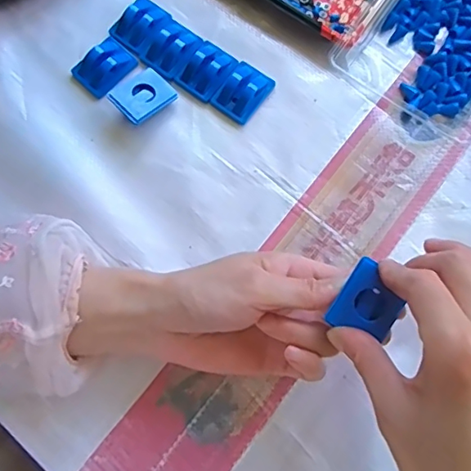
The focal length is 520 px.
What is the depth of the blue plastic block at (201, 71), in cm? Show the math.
Endpoints: (221, 49), (188, 93)
True size ≈ 4.3 cm
Apparent size = sqrt((221 - 188)^2 + (93 - 49)^2) = 55 px
Distance from the camera = focal length * true size / apparent size = 520 * 4.3 / 55 = 40.7 cm
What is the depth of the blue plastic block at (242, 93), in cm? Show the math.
Endpoints: (259, 71), (226, 116)
True size ≈ 4.3 cm
Apparent size = sqrt((259 - 226)^2 + (116 - 71)^2) = 56 px
Distance from the camera = focal length * true size / apparent size = 520 * 4.3 / 56 = 39.9 cm
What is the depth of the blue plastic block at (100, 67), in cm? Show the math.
Endpoints: (123, 47), (83, 87)
True size ≈ 4.5 cm
Apparent size = sqrt((123 - 83)^2 + (87 - 47)^2) = 57 px
Distance from the camera = focal length * true size / apparent size = 520 * 4.5 / 57 = 41.1 cm
